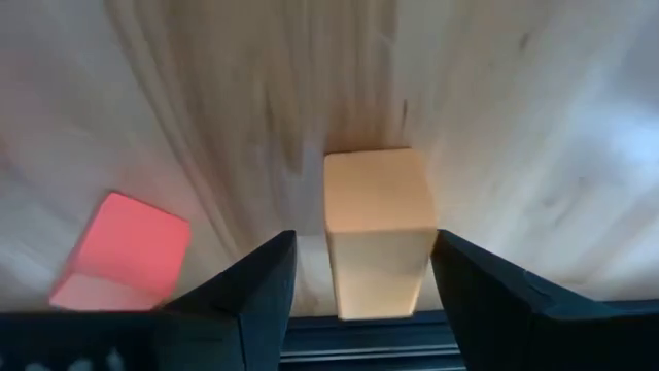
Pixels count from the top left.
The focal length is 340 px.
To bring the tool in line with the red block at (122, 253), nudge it left.
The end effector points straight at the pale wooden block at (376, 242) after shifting 0.0 centimeters right and 1.0 centimeters up.
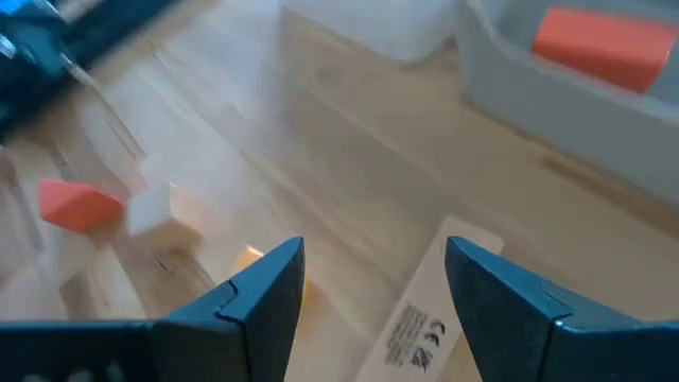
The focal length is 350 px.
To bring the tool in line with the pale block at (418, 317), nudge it right.
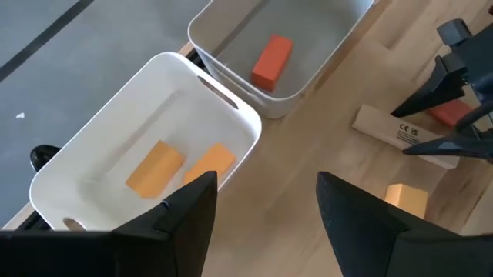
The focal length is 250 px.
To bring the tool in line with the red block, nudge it right.
